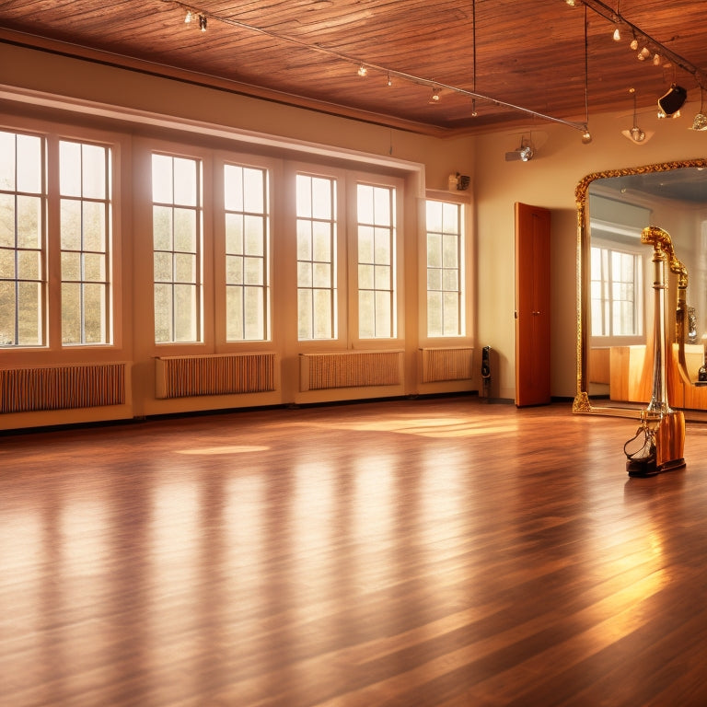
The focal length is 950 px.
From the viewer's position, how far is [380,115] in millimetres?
11609

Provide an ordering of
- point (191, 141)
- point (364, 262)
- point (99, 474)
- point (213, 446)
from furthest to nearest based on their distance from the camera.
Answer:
point (364, 262) > point (191, 141) > point (213, 446) > point (99, 474)

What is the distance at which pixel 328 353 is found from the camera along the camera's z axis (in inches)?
449

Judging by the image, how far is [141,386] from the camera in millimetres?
9750

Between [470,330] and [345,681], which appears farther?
[470,330]

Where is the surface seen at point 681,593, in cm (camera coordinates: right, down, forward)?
(121, 88, 351)

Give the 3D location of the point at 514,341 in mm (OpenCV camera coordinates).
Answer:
(2107, -151, 12484)

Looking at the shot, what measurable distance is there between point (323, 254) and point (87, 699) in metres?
9.30

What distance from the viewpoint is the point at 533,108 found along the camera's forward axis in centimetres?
1143

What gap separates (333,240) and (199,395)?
107 inches

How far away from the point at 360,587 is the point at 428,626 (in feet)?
1.73

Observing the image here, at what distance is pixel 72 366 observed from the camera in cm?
908

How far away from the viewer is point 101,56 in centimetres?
891

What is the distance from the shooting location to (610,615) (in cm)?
323

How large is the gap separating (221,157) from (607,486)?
623 centimetres

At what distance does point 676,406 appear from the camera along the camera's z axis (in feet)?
32.6

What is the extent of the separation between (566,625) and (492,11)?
19.4 feet

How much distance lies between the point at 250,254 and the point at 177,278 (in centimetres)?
103

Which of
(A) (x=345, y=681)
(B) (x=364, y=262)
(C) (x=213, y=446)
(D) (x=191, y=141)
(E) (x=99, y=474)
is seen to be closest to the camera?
(A) (x=345, y=681)

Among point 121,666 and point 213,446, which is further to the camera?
point 213,446

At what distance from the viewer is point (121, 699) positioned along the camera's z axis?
251 cm

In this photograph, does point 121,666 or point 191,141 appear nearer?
point 121,666

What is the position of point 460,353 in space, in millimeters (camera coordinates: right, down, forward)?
(1441, -6, 12789)
